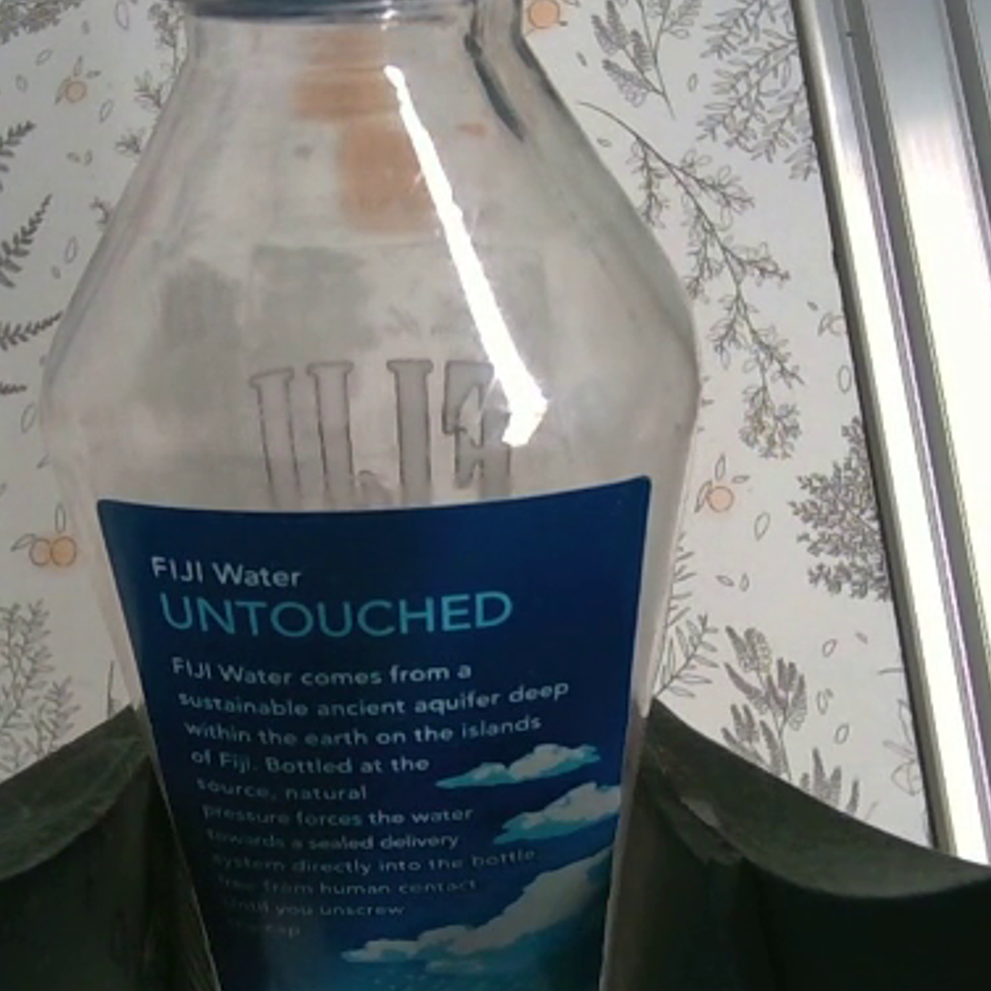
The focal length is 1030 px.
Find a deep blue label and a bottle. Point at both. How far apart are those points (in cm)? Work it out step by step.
Deep blue label: at (390, 690), depth ~ 8.0 cm
Bottle: at (371, 387), depth ~ 7.2 cm
Offset across the image ~ 2.2 cm
Depth offset = 8.0 - 7.2 = 0.8 cm
Total distance = sqrt(offset across the image**2 + depth offset**2) = sqrt(2.2**2 + 0.8**2) = 2.3 cm
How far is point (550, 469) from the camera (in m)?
0.073
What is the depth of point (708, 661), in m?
0.304
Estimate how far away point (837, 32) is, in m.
0.322
